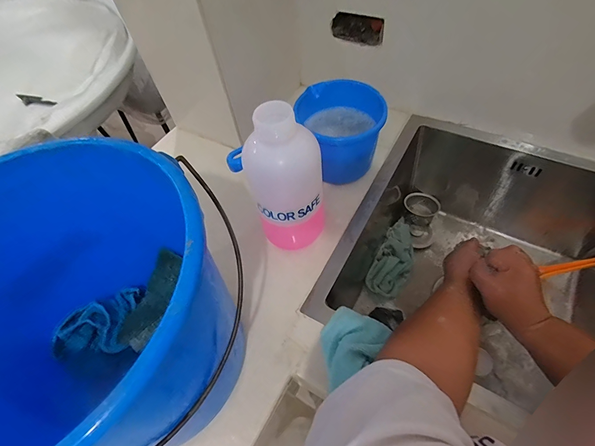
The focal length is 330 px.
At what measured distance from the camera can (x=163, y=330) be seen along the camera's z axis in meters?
0.18

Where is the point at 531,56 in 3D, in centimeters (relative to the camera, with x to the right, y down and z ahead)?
(34.1, -24.3, 47.4)

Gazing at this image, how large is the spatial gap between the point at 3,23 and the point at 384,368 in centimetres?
193.6

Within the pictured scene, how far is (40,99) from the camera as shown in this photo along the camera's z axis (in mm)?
976

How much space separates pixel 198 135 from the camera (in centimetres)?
65.9

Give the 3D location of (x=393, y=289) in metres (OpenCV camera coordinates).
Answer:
(0.193, 0.134, 0.652)

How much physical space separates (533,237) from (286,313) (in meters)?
0.57

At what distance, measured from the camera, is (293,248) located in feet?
1.62

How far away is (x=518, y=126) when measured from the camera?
58.4 centimetres

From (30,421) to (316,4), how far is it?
2.347 ft

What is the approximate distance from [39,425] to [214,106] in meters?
0.49

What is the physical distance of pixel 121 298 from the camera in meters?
0.43

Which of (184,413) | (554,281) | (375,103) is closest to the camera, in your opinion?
(184,413)

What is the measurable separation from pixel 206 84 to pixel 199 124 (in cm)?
11.6

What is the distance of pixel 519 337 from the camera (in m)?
0.38

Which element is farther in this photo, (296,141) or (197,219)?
(296,141)

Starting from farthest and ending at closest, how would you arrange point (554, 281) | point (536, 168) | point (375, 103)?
point (554, 281)
point (536, 168)
point (375, 103)

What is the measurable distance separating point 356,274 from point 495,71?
428 mm

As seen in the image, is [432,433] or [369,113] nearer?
[432,433]

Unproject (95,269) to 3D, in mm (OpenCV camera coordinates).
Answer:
(-254, 59, 412)

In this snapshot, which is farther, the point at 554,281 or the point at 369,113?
the point at 554,281

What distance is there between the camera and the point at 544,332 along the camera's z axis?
1.163ft

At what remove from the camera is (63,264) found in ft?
1.25
